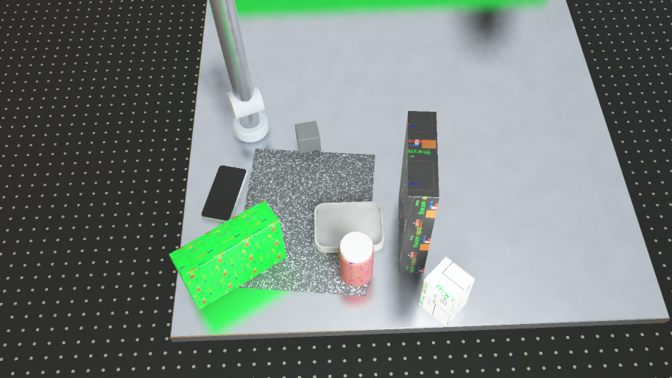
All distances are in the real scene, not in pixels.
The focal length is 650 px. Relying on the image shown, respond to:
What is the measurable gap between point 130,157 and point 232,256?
161.8cm

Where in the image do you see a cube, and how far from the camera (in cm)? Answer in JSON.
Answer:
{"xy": [307, 136], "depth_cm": 154.2}

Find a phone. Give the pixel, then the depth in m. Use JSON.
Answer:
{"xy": [224, 193], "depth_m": 1.514}

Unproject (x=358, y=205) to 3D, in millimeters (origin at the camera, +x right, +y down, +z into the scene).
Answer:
(52, 36, 1481)

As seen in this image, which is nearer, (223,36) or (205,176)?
(223,36)

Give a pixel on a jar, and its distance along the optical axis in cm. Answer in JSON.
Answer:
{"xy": [355, 259], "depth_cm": 128.5}

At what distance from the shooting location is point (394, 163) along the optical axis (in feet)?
5.119

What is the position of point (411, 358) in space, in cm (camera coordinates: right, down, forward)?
(25.9, 58.4, 224.9)

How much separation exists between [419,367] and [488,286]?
94.1cm

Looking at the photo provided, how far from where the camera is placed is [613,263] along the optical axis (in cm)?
140.5

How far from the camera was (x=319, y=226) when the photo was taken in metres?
1.467

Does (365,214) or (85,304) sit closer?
(365,214)

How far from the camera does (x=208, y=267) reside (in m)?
1.263

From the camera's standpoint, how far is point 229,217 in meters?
1.479

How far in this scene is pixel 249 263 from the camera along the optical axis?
4.424ft

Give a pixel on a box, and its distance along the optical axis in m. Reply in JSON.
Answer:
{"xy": [445, 291], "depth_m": 1.245}

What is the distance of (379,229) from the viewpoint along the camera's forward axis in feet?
4.784

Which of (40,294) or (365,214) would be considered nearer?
(365,214)

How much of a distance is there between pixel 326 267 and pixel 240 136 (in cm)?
40.5

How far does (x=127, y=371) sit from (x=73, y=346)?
225 mm

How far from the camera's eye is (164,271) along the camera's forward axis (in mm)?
2449
